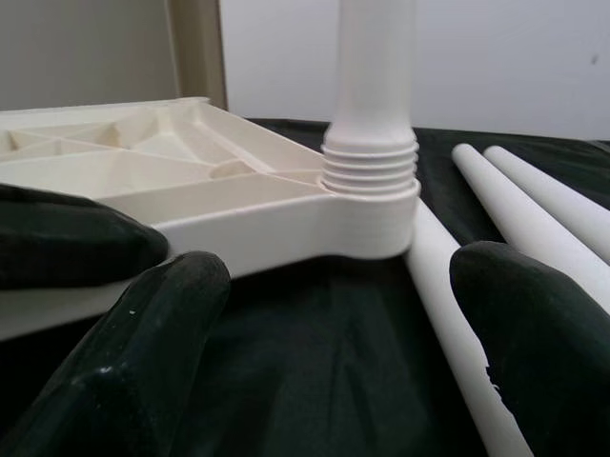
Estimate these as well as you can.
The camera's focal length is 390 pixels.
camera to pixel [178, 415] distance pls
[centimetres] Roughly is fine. 7 centimetres.
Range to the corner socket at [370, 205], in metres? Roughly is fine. 0.17 metres.
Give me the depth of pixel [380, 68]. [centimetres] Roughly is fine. 15 centimetres.
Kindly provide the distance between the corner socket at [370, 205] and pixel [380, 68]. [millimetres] 56 millimetres.
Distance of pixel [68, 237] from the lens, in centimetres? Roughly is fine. 10 centimetres.
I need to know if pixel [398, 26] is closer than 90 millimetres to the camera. No.
